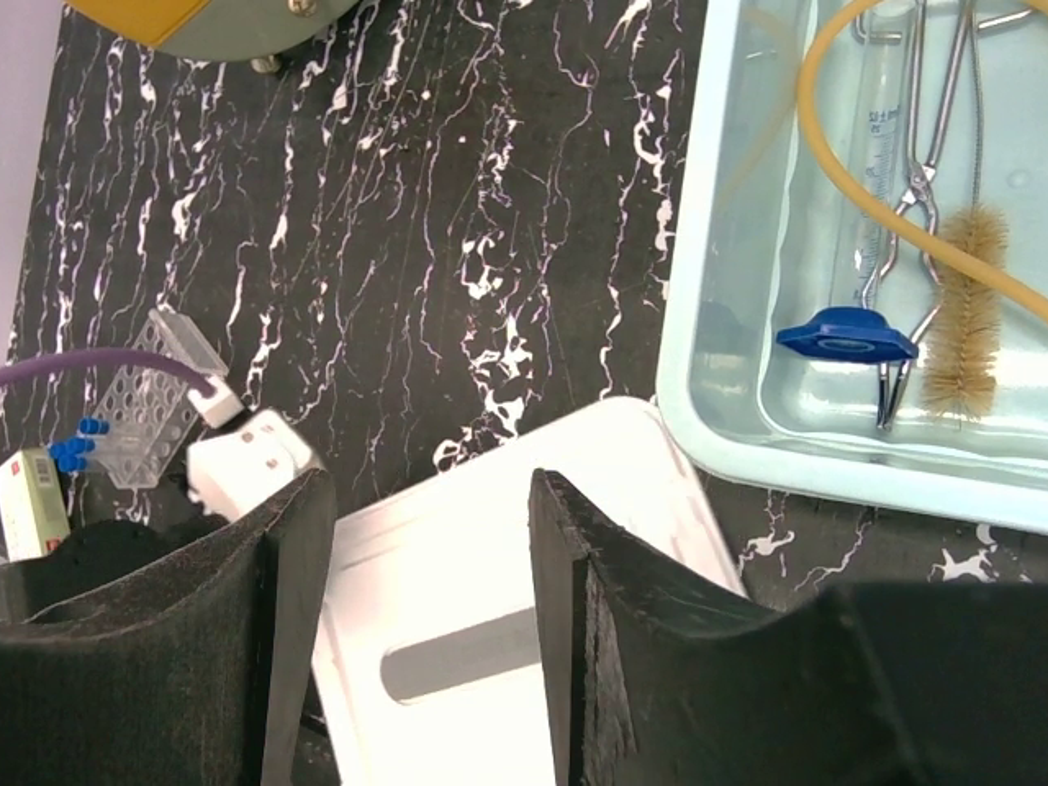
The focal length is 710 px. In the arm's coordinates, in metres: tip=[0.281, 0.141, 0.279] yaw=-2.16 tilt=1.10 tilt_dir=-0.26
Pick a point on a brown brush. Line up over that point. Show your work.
Brown brush: pixel (957, 392)
Going straight down, the gripper lands at: (717, 485)
Error right in the image ≈ 0.109 m
Error up in the image ≈ 0.039 m
Image right, in the arm's axes = (cos(yaw), sin(yaw)) = (cos(-2.16), sin(-2.16)) = (-0.556, -0.831)
Image up, in the arm's axes = (-sin(yaw), cos(yaw)) = (0.831, -0.556)
Move = error right · image right + error up · image up = 0.109 · (-0.556, -0.831) + 0.039 · (0.831, -0.556) = (-0.028, -0.112) m
Target = tip + move = (0.281, 0.141) + (-0.028, -0.112) = (0.253, 0.029) m
Distance to move = √((-0.028)² + (-0.112)²) = 0.115 m
Lined up before the move (within 0.02 m)? 0.115 ≥ 0.02, so no
